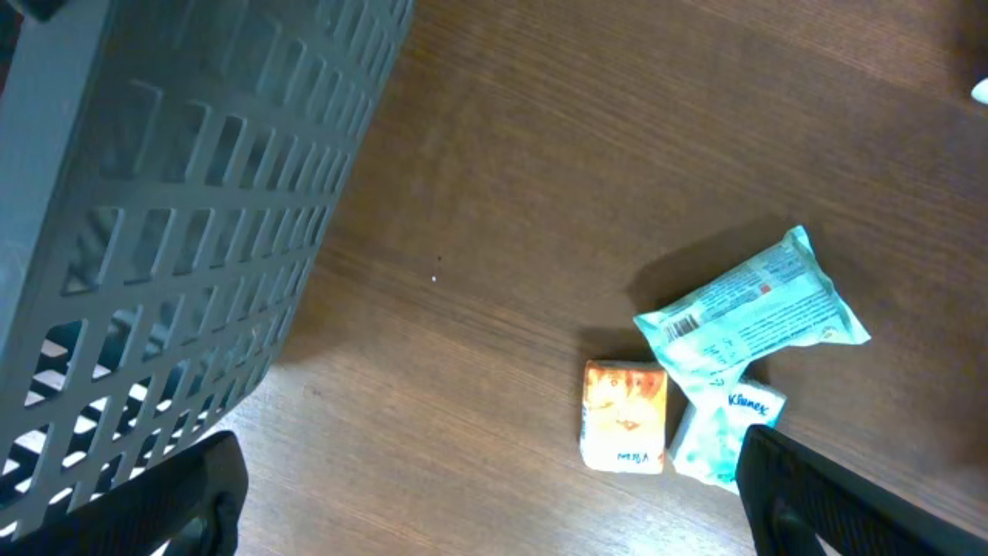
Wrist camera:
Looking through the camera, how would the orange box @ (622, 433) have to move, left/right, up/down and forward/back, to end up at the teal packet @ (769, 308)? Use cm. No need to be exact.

right 9 centimeters, up 9 centimeters and back 3 centimeters

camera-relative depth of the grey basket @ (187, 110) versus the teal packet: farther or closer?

closer

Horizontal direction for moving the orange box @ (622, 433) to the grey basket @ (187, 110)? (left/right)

left

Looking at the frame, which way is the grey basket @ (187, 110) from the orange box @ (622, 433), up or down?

up

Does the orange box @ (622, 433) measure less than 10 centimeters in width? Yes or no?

yes

